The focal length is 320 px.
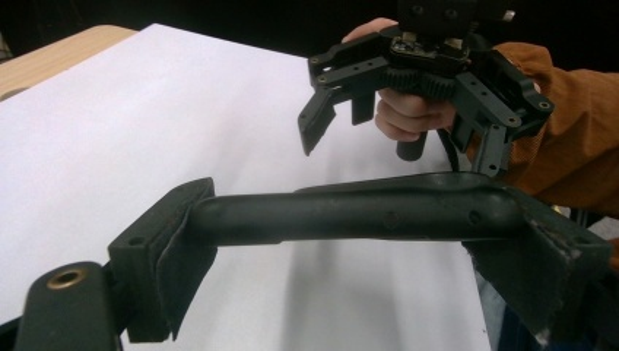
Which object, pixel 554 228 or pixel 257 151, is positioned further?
pixel 257 151

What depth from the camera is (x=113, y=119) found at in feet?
1.128

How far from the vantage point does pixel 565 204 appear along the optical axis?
0.325 meters

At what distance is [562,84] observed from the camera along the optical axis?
27.5 cm

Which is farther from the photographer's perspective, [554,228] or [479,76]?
[479,76]

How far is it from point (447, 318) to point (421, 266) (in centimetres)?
4.4

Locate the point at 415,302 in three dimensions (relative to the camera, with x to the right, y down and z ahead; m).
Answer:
(0.081, 0.098, 0.244)

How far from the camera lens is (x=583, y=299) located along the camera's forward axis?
2.50 inches

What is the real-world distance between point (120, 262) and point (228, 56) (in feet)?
1.612

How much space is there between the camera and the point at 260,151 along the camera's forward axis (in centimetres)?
34.6

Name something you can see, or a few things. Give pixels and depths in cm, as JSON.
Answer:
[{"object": "case", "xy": [351, 212], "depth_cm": 7.6}]

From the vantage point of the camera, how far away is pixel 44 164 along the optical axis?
0.926 ft

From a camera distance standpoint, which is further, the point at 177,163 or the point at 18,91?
the point at 18,91

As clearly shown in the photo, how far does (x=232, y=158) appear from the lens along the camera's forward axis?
1.084ft

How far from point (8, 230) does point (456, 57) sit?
0.335m

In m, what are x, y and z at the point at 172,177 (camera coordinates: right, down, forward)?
(-0.129, 0.002, 0.297)

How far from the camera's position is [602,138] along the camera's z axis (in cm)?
27.9
